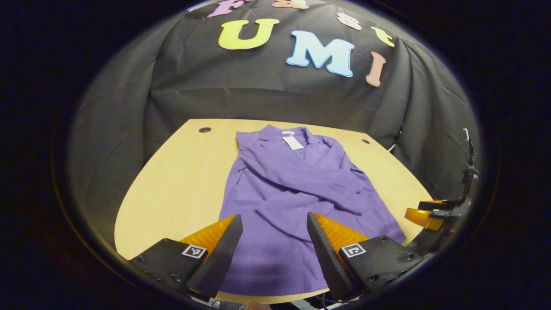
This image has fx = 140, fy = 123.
the depth at the spot at (169, 99)? Give it in cm.
64.2
Can you tell if the white tag near (293, 142) is more than 30 cm away from the camera? (Y/N)
Y
Give me the depth of the purple garment near (297, 203). Give it in cm.
27.5
Work out how far the spot at (270, 168) is from the purple garment near (297, 203). Give it in cm.
11.9
